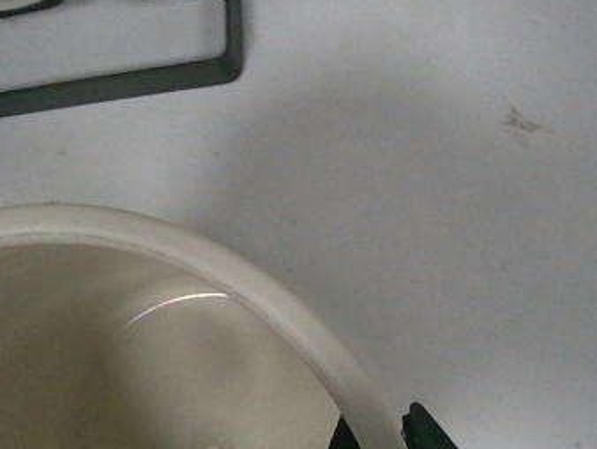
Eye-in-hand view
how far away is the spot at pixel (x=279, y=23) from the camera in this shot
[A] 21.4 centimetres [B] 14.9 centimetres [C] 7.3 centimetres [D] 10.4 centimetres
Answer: A
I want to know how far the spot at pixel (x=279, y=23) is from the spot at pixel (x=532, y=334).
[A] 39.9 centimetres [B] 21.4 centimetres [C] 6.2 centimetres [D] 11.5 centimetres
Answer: D
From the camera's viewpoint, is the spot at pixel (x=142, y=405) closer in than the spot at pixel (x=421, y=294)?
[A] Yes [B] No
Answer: A
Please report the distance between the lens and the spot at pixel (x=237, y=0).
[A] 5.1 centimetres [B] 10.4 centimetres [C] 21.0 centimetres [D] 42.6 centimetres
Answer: C
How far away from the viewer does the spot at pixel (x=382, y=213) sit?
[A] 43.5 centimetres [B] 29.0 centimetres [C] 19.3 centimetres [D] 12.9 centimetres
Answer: C
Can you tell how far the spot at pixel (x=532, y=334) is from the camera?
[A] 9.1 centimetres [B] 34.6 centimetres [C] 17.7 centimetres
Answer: C
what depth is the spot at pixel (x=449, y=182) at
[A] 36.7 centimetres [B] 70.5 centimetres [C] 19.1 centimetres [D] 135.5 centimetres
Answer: C
